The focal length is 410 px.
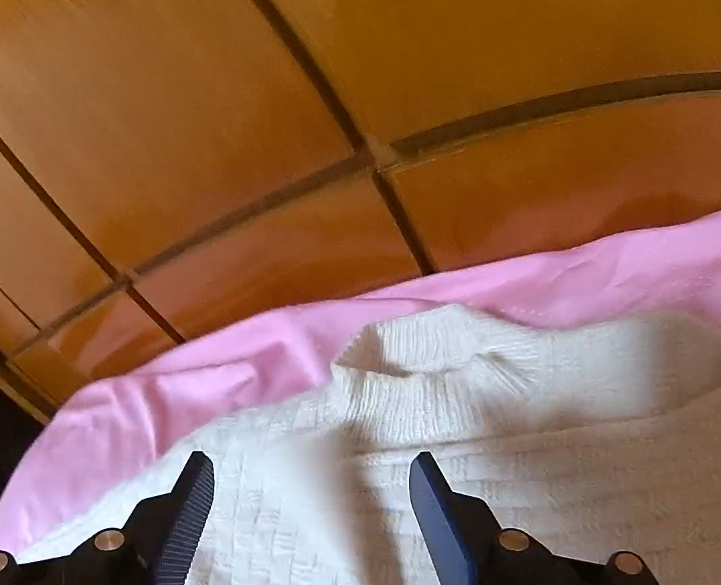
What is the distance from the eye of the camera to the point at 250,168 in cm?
35.4

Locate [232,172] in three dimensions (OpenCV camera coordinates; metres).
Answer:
(-0.114, -0.114, 0.361)

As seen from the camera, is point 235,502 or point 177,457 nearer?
point 235,502

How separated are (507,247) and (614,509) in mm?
242

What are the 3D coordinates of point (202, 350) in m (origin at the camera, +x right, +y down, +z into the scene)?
(-0.188, 0.066, 0.467)

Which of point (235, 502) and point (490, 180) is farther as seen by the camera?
point (490, 180)

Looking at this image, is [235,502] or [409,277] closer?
[235,502]

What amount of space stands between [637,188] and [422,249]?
0.199m

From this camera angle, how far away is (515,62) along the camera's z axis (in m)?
0.244

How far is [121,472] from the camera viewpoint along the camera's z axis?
378mm

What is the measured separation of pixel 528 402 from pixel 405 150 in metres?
0.206

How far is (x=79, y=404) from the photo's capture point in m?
0.576

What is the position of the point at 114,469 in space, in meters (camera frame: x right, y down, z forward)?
(-0.286, 0.199, 0.391)

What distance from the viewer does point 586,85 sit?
9.31 inches

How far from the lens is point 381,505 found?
0.644 ft

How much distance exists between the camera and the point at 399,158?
319 mm

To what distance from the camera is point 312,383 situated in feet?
1.131

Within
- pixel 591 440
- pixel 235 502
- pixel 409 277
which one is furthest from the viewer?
pixel 409 277

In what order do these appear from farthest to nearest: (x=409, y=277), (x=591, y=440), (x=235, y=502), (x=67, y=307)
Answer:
(x=67, y=307), (x=409, y=277), (x=235, y=502), (x=591, y=440)

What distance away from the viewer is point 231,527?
0.229 m

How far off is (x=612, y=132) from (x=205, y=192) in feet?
1.185

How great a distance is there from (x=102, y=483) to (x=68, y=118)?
1.365ft

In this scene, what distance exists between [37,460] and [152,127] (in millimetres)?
588
